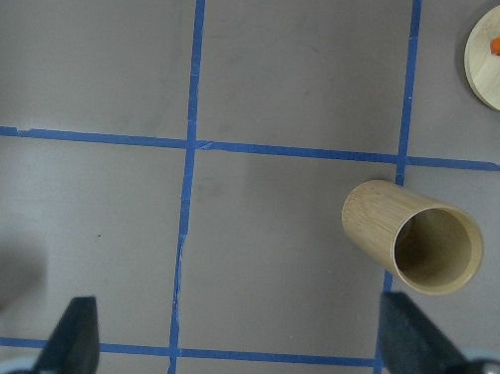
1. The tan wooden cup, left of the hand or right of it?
right
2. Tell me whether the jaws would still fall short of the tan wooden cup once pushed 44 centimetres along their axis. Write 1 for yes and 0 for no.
0
